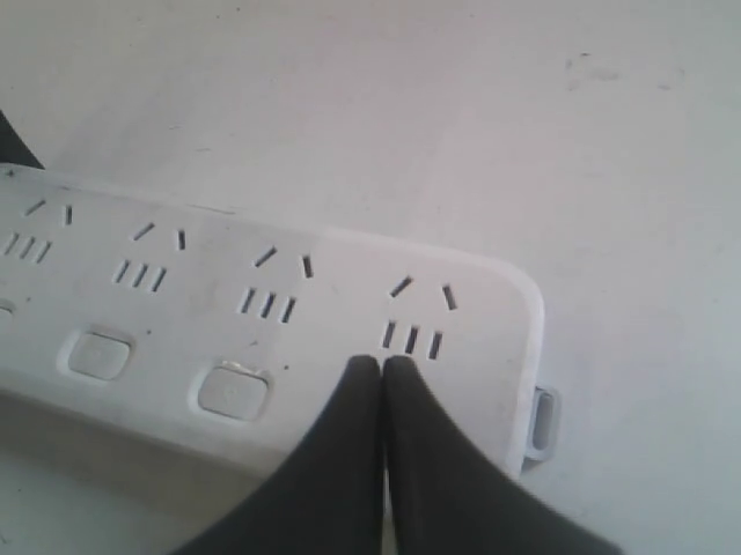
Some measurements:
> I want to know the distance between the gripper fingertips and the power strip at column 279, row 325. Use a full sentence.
The gap between the jaw tips and the power strip at column 279, row 325 is about 1.3 inches.
